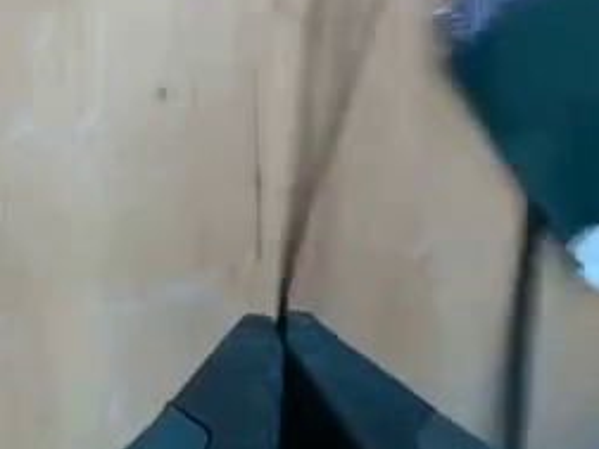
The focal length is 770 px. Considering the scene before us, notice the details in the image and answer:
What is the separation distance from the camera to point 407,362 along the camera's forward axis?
0.593ft

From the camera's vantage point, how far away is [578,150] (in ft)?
0.59

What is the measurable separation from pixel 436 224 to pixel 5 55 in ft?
0.33

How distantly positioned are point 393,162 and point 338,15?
0.04 meters

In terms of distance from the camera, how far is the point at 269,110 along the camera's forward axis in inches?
6.69

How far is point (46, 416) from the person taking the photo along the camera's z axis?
0.550 feet

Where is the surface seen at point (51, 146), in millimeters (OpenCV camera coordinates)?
(-55, -17, 163)

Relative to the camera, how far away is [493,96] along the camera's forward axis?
0.18 meters

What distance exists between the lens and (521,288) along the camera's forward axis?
18.4 cm

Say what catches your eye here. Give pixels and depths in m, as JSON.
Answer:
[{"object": "thin dark stick", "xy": [295, 231], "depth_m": 0.172}]

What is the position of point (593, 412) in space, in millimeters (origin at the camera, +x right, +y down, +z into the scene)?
(66, 43, 187)

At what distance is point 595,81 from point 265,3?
0.07m

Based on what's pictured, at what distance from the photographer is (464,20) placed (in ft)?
0.58

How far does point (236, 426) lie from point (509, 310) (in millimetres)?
124

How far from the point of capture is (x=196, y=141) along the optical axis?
168 mm
